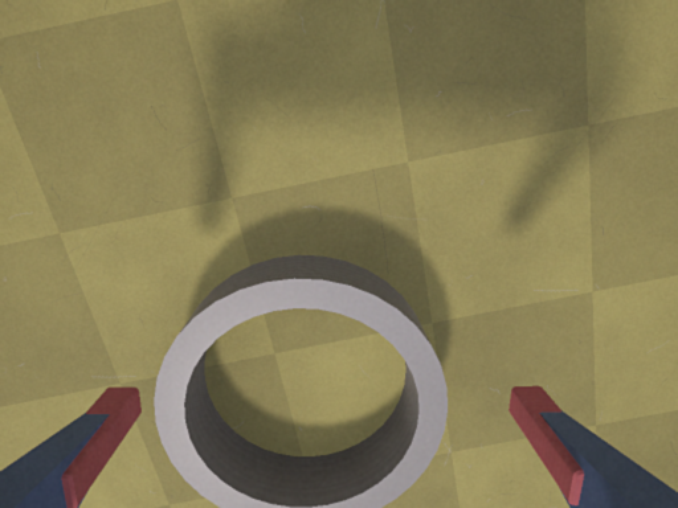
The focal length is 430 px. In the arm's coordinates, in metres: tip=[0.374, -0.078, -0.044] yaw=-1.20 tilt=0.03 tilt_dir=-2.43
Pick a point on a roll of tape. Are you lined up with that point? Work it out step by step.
Roll of tape: at (289, 476)
Going straight down, the gripper lands at: (326, 314)
Error right in the picture ≈ -0.014 m
Error up in the picture ≈ -0.062 m
Picture right, in the arm's axes = (cos(yaw), sin(yaw)) = (cos(-1.20), sin(-1.20)) = (0.362, -0.932)
Picture up, in the arm's axes = (-sin(yaw), cos(yaw)) = (0.932, 0.362)
Move = error right · picture right + error up · picture up = -0.014 · (0.362, -0.932) + (-0.062) · (0.932, 0.362) = (-0.063, -0.009) m
Goal = tip + move = (0.374, -0.078) + (-0.063, -0.009) = (0.311, -0.087) m
Length of the move = √((-0.063)² + (-0.009)²) = 0.064 m
Lined up (within 0.02 m)? 0.064 ≥ 0.02, so no
